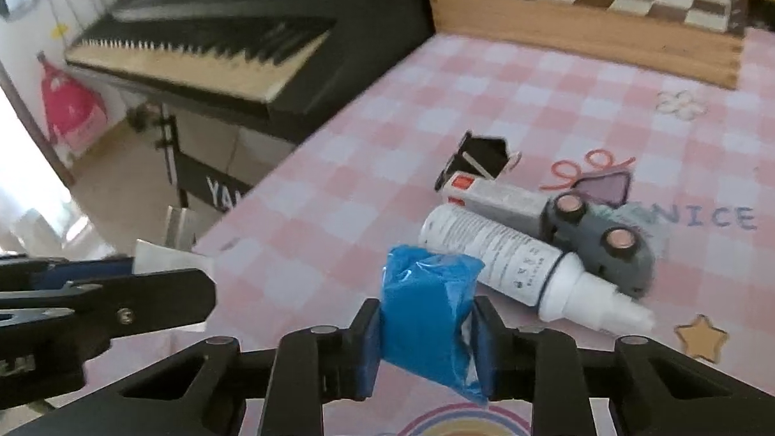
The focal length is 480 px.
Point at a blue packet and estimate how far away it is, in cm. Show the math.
Pixel: (428, 290)
Edges: (430, 251), (433, 381)
Span in pixels = √((433 - 430)² + (381 - 251)²) = 130 px
Physical span ≈ 3.7 cm
Depth = focal length · physical span / span in pixels = 480 · 3.7 / 130 = 13.7 cm
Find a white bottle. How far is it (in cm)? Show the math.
Pixel: (528, 270)
Edges: (521, 302), (555, 247)
Span in pixels = √((555 - 521)² + (302 - 247)²) = 65 px
Physical span ≈ 2.7 cm
Depth = focal length · physical span / span in pixels = 480 · 2.7 / 65 = 19.9 cm
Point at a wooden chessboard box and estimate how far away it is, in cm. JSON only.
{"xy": [631, 13], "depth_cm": 32.6}
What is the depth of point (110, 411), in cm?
5.5
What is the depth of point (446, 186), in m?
0.25
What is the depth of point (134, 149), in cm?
194.1
